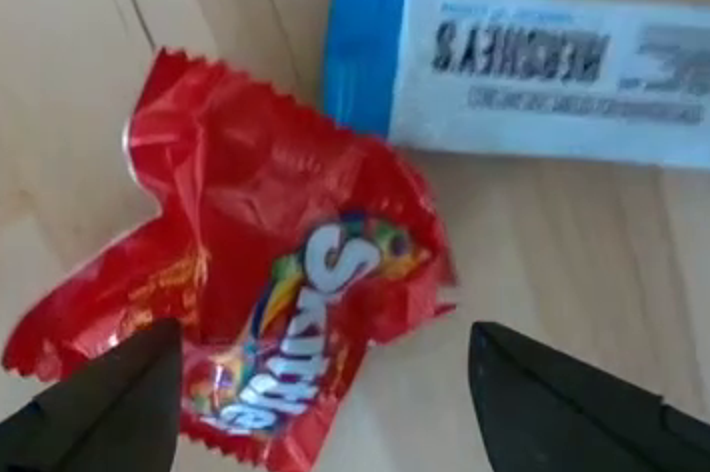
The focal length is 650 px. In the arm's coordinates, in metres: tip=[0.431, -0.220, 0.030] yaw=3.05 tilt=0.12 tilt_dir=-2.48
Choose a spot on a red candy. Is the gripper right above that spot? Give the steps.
Red candy: pixel (263, 303)
Where the gripper would land: (325, 337)
Offset right in the image ~ -0.011 m
Offset up in the image ~ 0.008 m
Image right, in the arm's axes = (cos(yaw), sin(yaw)) = (cos(3.05), sin(3.05)) = (-0.996, 0.091)
Image up, in the arm's axes = (-sin(yaw), cos(yaw)) = (-0.091, -0.996)
Move = offset right * image right + offset up * image up = -0.011 * (-0.996, 0.091) + 0.008 * (-0.091, -0.996) = (0.010, -0.009) m
New position = tip + move = (0.431, -0.220) + (0.010, -0.009) = (0.441, -0.229) m
Distance to move = sqrt(0.010**2 + (-0.009)**2) = 0.013 m
Lined up (within 0.02 m)? 0.013 < 0.02, so yes
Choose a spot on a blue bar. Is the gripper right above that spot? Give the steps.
Blue bar: pixel (585, 65)
Where the gripper would land: (325, 337)
Offset right in the image ~ 0.048 m
Offset up in the image ~ 0.047 m
Image right, in the arm's axes = (cos(yaw), sin(yaw)) = (cos(3.05), sin(3.05)) = (-0.996, 0.091)
Image up, in the arm's axes = (-sin(yaw), cos(yaw)) = (-0.091, -0.996)
Move = offset right * image right + offset up * image up = 0.048 * (-0.996, 0.091) + 0.047 * (-0.091, -0.996) = (-0.052, -0.042) m
New position = tip + move = (0.431, -0.220) + (-0.052, -0.042) = (0.379, -0.262) m
Distance to move = sqrt((-0.052)**2 + (-0.042)**2) = 0.067 m
Lined up (within 0.02 m)? 0.067 >= 0.02, so no
